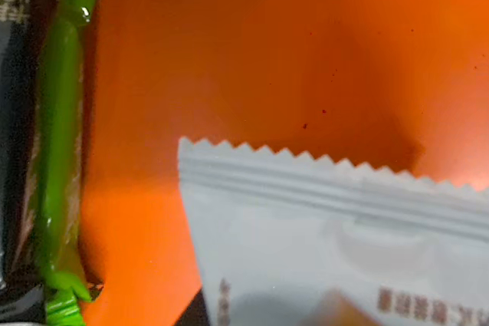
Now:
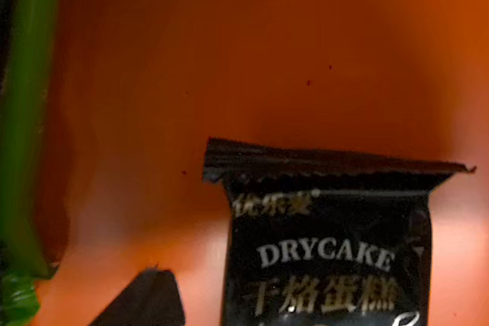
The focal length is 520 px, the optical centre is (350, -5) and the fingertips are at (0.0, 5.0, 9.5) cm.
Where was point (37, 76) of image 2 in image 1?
[68, 134]
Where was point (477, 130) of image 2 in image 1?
[469, 156]
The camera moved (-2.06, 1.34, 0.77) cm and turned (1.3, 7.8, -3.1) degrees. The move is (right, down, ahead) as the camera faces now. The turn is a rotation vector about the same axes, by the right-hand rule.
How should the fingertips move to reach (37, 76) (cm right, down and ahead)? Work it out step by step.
Same point in image 1: (68, 134)
Lens distortion: small
Without the rotation = (68, 134) rotated by (-1.3, -7.8, 3.1) degrees = (-42, 141)
Disparity in x = -42 - 37 = -79 px
Pixels from centre = -42 - 350 = -392 px
Depth = (focal length × move right - pixels from centre × move ahead) / disparity = (520 × (-2.06) - (-392) × 0.77) / (-79) = (-1071.2 - (-301.84)) / (-79) = -769.36 / (-79) = 9.7 cm
Right of the camera = (x - centre x) × depth / focal length = (37 - 350) × 9.7 / 520 = -5.8 cm
Down from the camera = (y - centre y) × depth / focal length = (76 - (-5)) × 9.7 / 520 = 1.5 cm
Offset = (right, down, depth) - fingertips = (-5.8, 1.5, 9.7) - (0.0, 5.0, 9.5) = (-5.8, -3.5, 0.2) cm
Between the fingers? no
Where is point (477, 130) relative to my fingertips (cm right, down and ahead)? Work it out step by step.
Same point in image 1: (469, 156)
Lens distortion: small
Without the rotation = (469, 156) rotated by (-1.3, -7.8, 3.1) degrees = (388, 170)
Disparity in x = 388 - 477 = -89 px
Pixels from centre = 388 - 350 = 38 px
Depth = (focal length × move right - pixels from centre × move ahead) / disparity = (520 × (-2.06) - 38 × 0.77) / (-89) = (-1071.2 - 29.26) / (-89) = -1100.46 / (-89) = 12.4 cm
Right of the camera ≈ 3.0 cm
Down from the camera ≈ 3.0 cm
Offset = (right, down, depth) - fingertips = (3.0, 3.0, 12.4) - (0.0, 5.0, 9.5) = (3.0, -2.0, 2.9) cm
Between the fingers? no
